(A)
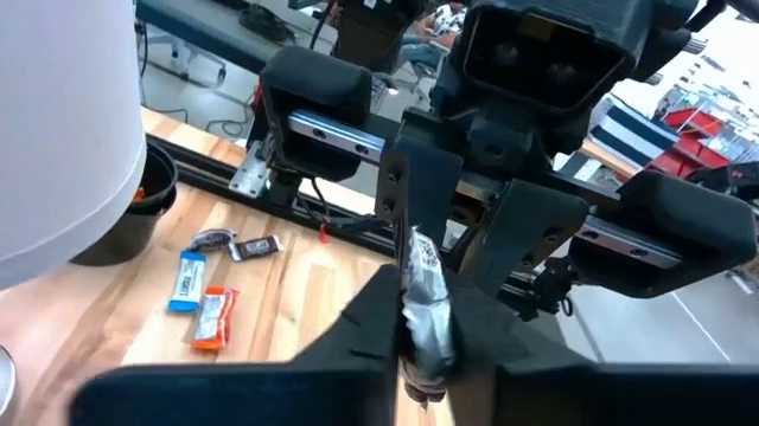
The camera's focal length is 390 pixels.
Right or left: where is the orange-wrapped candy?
left

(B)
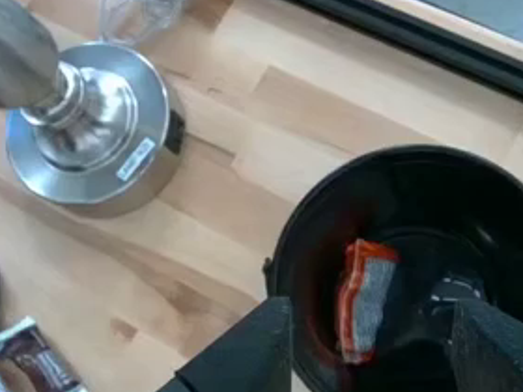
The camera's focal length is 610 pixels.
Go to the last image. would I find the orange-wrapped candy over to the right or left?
right

